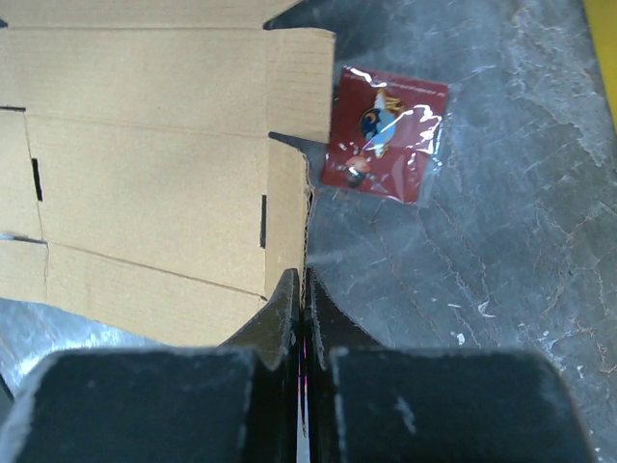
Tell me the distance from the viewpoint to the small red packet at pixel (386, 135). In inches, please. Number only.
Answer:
8.6
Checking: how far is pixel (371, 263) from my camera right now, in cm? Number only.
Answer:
24.2
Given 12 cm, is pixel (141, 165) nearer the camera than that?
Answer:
no
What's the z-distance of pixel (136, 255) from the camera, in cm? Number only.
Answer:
24.6
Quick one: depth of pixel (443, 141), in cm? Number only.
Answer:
22.0
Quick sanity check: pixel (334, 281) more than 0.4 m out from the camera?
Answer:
no
